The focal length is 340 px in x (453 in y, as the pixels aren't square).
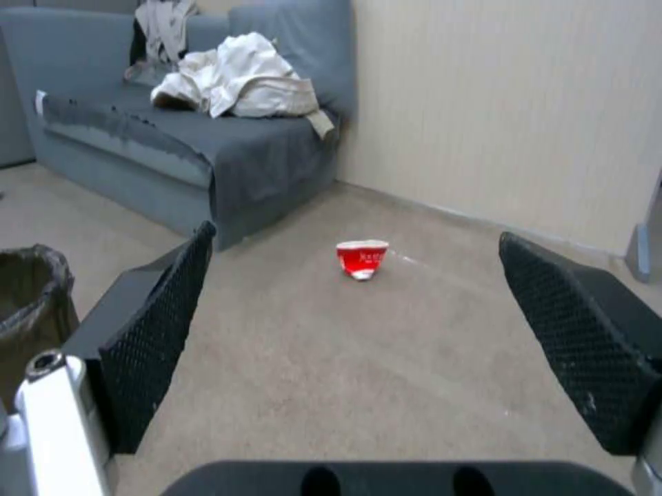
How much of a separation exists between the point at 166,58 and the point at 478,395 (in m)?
1.901

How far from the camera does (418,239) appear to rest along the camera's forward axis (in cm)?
123.7

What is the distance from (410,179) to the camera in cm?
150.0

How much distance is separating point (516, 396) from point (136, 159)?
4.176 feet

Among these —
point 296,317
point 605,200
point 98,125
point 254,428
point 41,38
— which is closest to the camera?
point 254,428

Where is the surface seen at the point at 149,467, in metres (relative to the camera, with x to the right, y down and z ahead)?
(-0.304, 0.267, 0.558)

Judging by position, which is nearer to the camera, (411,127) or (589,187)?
(589,187)

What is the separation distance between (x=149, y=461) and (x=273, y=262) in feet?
1.909

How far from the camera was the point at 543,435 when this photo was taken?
0.617 meters

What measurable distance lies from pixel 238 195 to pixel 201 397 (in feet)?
1.737

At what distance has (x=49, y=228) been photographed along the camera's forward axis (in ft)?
4.056

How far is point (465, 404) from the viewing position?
2.194ft

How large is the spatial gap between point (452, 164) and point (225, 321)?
3.342ft

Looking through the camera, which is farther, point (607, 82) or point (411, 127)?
point (411, 127)

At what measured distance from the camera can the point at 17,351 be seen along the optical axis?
1.393 feet

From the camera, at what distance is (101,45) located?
173.7 cm

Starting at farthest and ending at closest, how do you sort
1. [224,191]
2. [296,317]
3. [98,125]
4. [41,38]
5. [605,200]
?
[41,38]
[98,125]
[605,200]
[224,191]
[296,317]

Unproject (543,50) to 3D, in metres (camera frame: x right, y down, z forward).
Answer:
(0.716, -0.518, 1.141)

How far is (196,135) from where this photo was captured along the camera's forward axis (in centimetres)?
105.9

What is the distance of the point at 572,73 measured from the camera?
3.666 ft

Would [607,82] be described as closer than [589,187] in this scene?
Yes

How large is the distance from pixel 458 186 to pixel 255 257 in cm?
86.0

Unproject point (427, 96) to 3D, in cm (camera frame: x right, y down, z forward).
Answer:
(38.4, -47.8, 137.1)
